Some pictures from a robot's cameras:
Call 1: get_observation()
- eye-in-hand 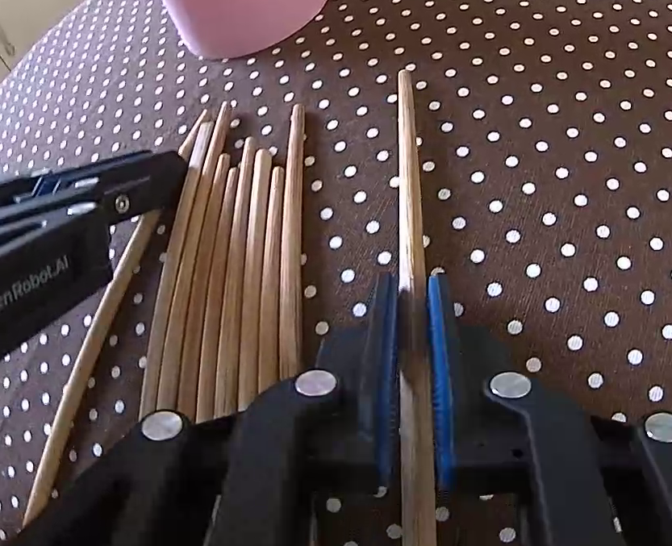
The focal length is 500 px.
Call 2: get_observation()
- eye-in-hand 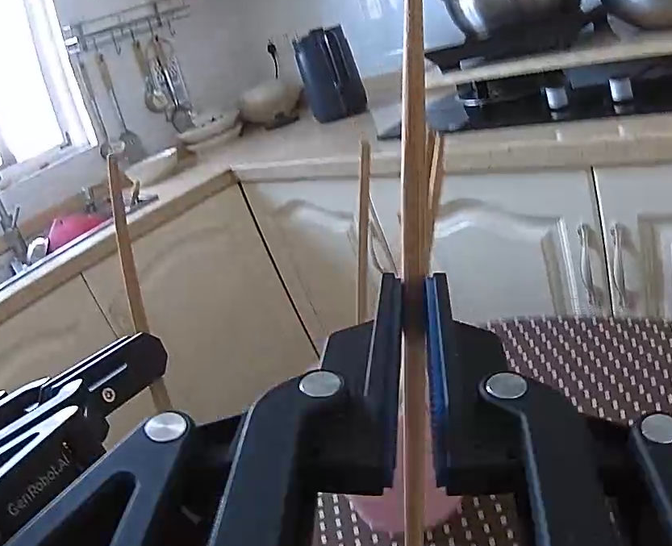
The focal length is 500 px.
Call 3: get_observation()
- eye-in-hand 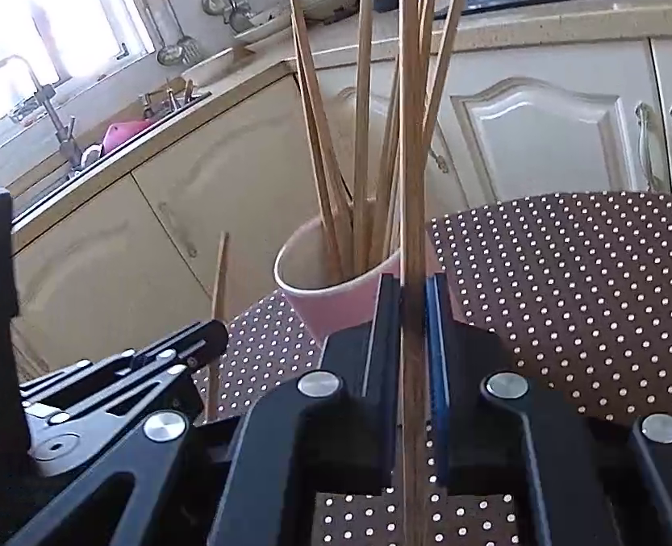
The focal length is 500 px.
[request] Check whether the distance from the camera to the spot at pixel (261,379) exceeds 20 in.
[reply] No
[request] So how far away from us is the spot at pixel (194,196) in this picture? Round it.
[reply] 41 in
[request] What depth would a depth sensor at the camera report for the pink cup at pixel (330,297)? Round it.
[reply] 9 in
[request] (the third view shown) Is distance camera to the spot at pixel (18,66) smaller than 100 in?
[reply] Yes
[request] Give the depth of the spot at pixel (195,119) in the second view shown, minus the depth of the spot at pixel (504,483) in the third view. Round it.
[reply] 56 in
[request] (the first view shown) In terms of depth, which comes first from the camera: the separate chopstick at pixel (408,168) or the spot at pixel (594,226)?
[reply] The spot at pixel (594,226)
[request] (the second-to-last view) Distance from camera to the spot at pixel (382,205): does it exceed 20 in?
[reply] Yes
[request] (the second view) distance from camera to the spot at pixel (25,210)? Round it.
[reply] 51 in
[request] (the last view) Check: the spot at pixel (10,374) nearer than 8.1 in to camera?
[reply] Yes
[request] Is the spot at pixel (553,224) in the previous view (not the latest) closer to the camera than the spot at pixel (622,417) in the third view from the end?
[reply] No
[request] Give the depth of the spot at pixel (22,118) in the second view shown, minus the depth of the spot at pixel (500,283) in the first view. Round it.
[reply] 47 in
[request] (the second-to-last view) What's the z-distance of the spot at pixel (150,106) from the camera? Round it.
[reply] 59 in
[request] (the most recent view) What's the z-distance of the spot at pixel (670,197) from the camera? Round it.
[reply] 12 in
